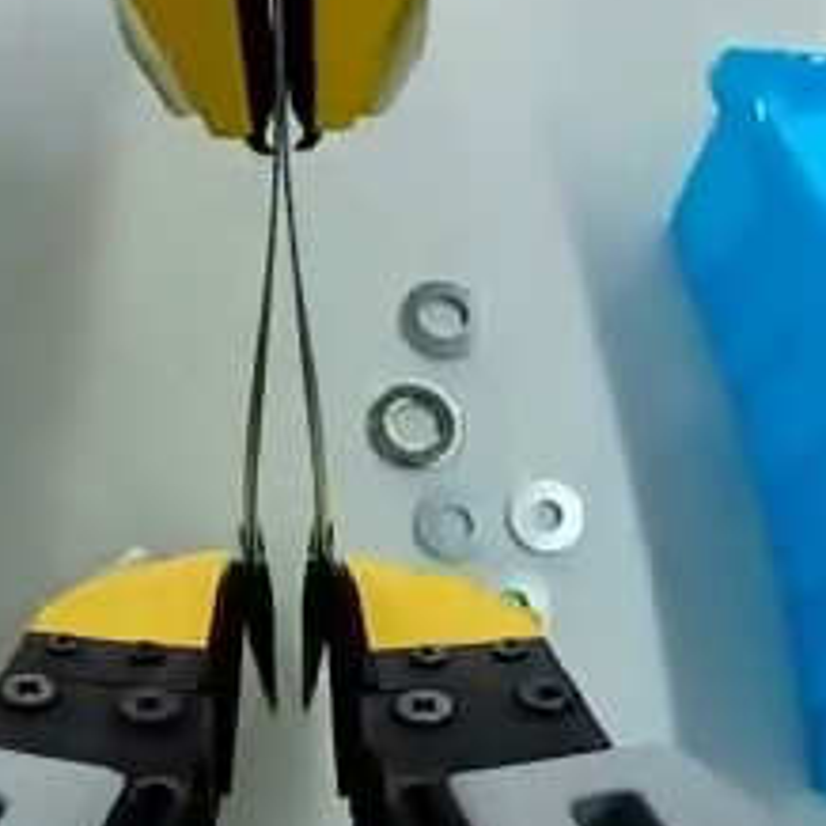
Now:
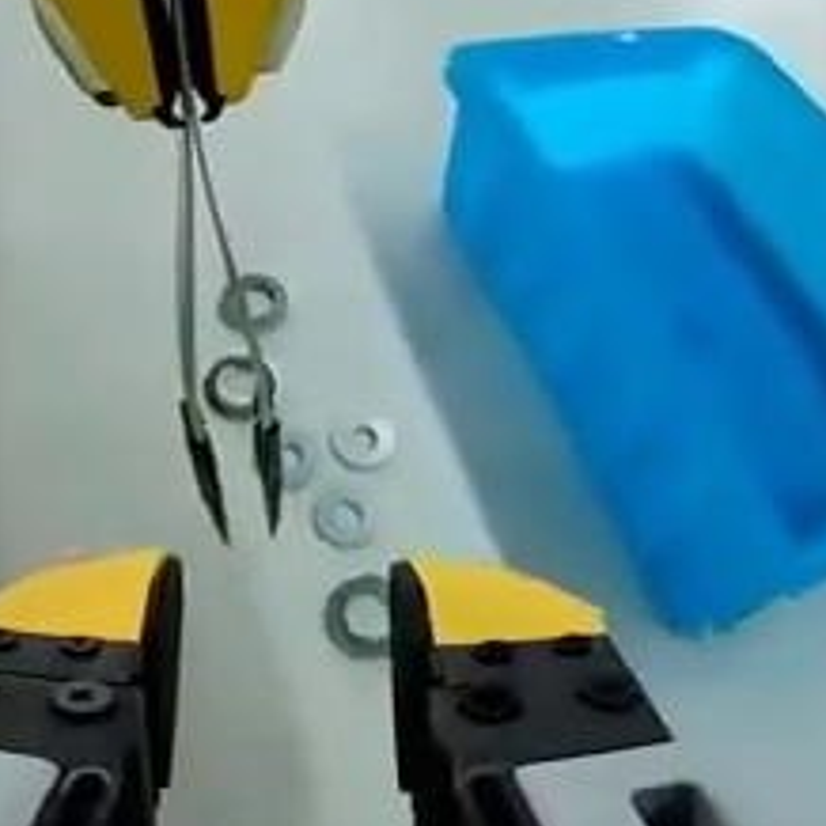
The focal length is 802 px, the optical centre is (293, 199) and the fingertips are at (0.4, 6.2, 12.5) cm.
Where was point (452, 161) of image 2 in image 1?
[693, 179]
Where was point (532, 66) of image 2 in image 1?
[799, 85]
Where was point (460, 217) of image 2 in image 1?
[688, 249]
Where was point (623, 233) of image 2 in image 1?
out of view
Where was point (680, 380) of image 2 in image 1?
out of view
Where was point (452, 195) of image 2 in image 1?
[683, 220]
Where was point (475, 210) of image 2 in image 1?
[706, 243]
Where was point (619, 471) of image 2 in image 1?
[813, 598]
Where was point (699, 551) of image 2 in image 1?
out of view
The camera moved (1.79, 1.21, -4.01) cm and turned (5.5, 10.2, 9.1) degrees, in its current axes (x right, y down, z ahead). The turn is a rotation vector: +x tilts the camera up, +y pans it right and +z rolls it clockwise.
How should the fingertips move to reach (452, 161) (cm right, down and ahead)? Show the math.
Same point in image 1: (693, 179)
Lens distortion: too large to triangulate
Estimated depth ~ 23.3 cm
Right of the camera = (x - centre x) * depth / focal length = (452 - 293) * 23.3 / 802 = 4.6 cm
Down from the camera = (y - centre y) * depth / focal length = (161 - 199) * 23.3 / 802 = -1.1 cm
From the fingertips = (right, down, depth) - fingertips = (4.6, -1.1, 23.3) - (0.4, 6.2, 12.5) = (4.2, -7.3, 10.8) cm
Between the fingers? no
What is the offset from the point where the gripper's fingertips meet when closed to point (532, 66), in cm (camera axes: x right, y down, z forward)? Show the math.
Same point in image 1: (799, 85)
Lens distortion: too large to triangulate
Estimated depth ~ 23.0 cm
Right of the camera ~ 7.1 cm
Down from the camera ~ -4.0 cm
From the fingertips = (right, down, depth) - fingertips = (7.1, -4.0, 23.0) - (0.4, 6.2, 12.5) = (6.7, -10.2, 10.5) cm
Between the fingers? no
